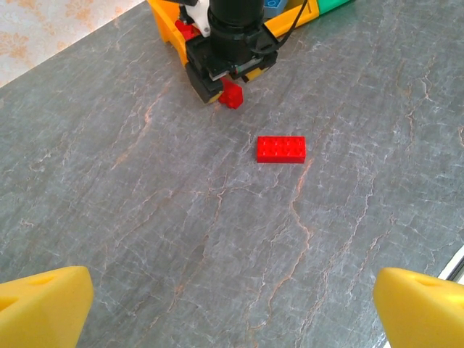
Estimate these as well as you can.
**If objects in the photo were listed from top to bottom, which of the small blue brick seen at (x=272, y=10) or the small red studded plastic brick seen at (x=274, y=148) would come earlier?**
The small blue brick

**Sorting by position in the frame with the lowest in the image listed first, which of the small blue brick seen at (x=272, y=10) or the small red studded plastic brick seen at (x=274, y=148) comes first?**
The small red studded plastic brick

